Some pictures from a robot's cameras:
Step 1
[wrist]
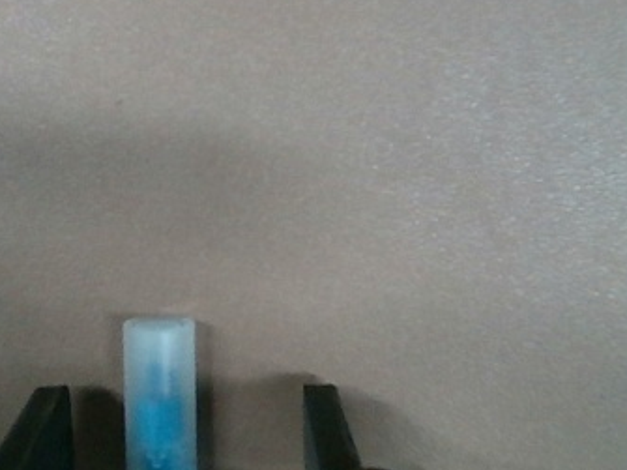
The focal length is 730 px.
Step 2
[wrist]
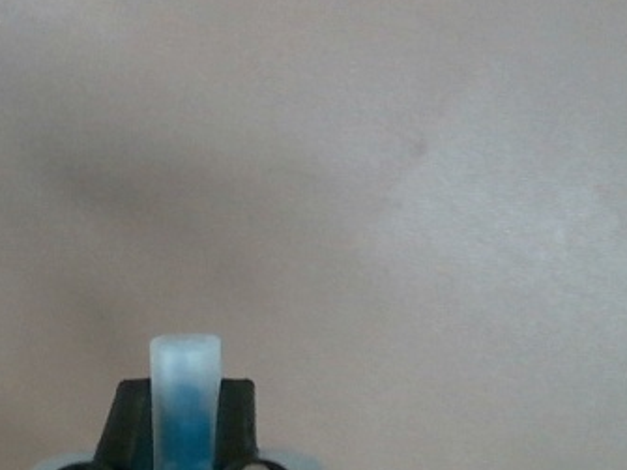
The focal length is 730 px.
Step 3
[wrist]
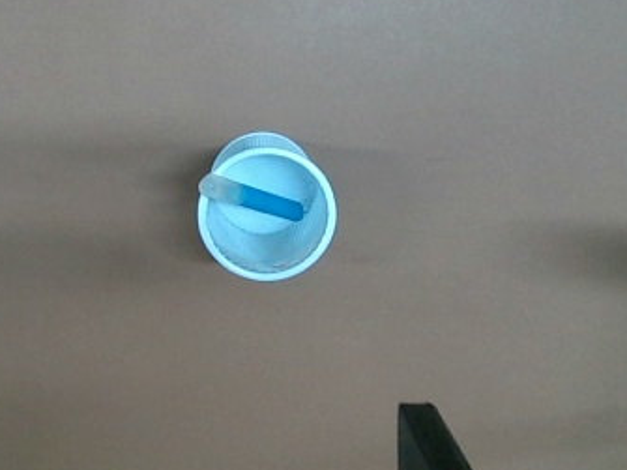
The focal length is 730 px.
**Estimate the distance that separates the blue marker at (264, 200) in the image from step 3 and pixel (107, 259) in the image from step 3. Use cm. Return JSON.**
{"value_cm": 13.9}

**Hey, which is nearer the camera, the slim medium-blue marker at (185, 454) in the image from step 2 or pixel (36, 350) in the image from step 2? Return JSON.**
{"value": "slim medium-blue marker at (185, 454) in the image from step 2"}

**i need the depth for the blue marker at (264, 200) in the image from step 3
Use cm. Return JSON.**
{"value_cm": 53.5}

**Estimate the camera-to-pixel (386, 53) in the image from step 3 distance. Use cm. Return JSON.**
{"value_cm": 54.7}

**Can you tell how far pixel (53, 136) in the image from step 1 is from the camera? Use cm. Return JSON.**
{"value_cm": 15.3}

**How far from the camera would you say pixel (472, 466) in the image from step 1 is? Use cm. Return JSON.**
{"value_cm": 16.4}

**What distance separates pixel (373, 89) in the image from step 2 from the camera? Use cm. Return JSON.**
{"value_cm": 40.2}

